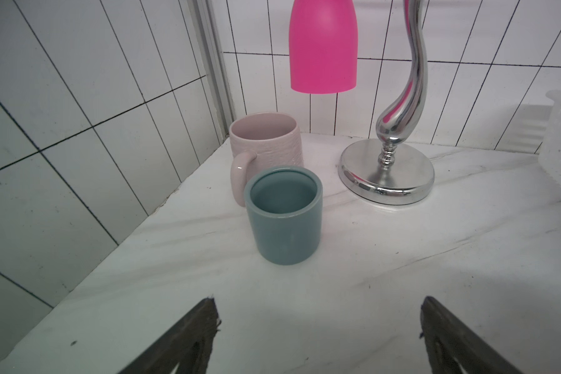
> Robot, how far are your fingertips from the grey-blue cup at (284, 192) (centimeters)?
13.0
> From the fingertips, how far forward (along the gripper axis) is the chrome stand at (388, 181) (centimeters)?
19.3
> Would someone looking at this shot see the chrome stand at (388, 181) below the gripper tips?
no
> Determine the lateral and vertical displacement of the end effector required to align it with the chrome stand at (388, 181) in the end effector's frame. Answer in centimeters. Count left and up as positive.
-10.5, -3.3
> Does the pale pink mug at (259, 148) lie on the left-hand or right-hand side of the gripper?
left
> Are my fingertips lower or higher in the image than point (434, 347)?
higher
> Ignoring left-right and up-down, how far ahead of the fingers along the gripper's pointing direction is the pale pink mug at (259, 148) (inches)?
6.5
